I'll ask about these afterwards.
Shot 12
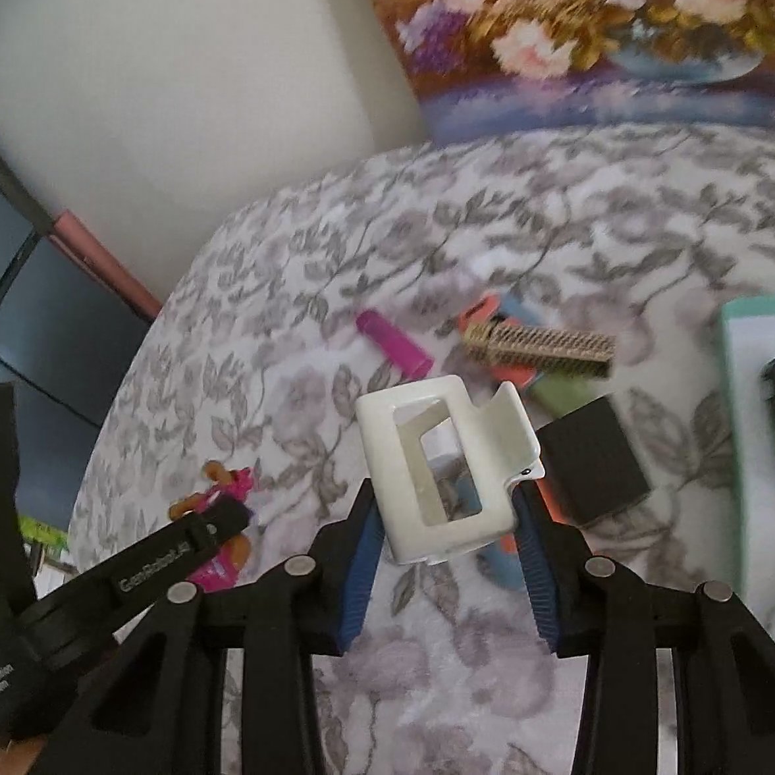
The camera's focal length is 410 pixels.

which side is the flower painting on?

Right

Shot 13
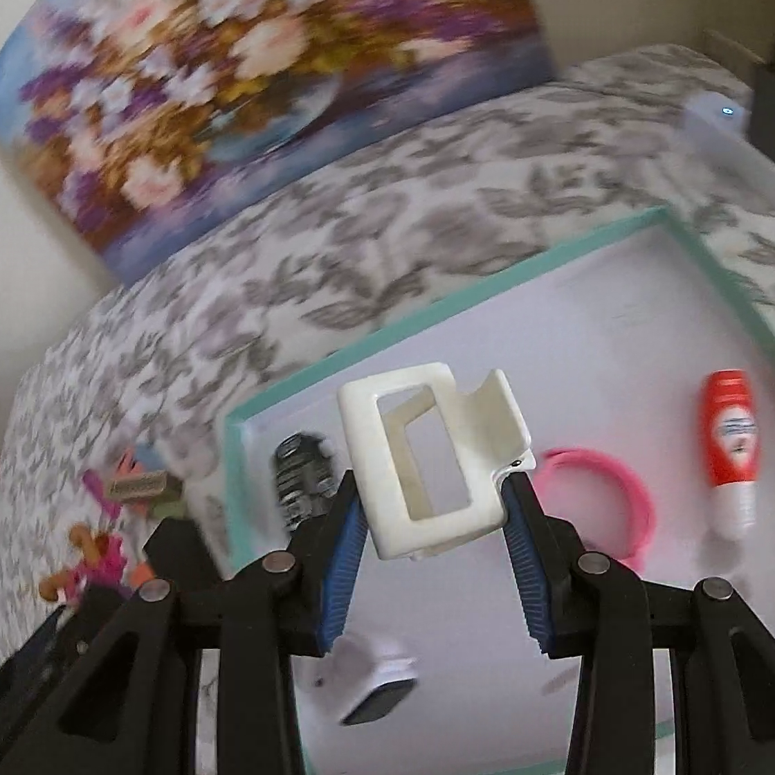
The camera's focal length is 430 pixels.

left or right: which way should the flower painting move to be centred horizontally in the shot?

Right

